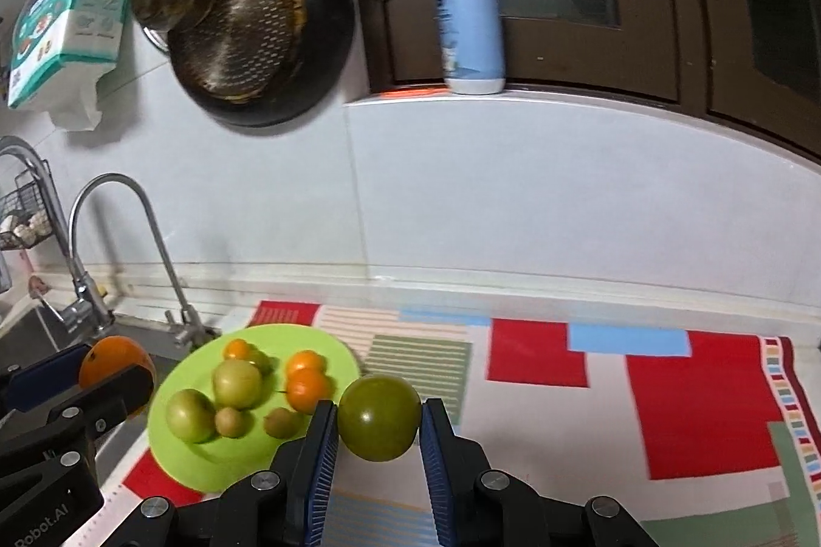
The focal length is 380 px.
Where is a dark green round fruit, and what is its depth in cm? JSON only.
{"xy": [378, 417], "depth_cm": 11.0}
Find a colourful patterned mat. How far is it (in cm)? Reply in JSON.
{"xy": [677, 413], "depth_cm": 26.3}
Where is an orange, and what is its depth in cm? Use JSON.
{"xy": [112, 359], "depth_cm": 13.7}
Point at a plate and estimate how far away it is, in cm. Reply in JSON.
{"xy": [334, 349], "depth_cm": 38.0}
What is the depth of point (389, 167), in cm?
36.1
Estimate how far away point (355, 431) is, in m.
0.112
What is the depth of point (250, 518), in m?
0.060
